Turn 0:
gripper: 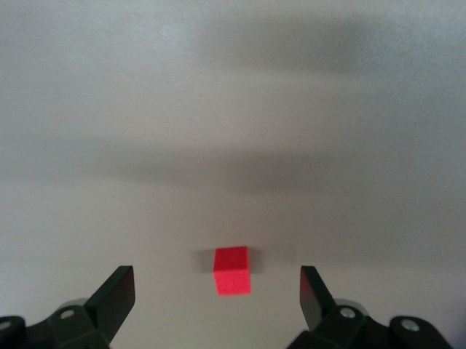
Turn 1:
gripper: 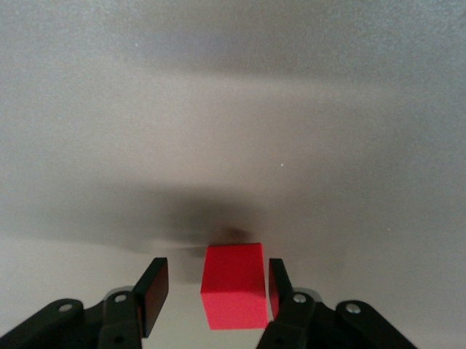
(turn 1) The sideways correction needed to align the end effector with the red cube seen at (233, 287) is 0.9 centimeters to the right.
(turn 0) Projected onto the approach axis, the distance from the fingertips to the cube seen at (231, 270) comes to 10.4 centimeters.
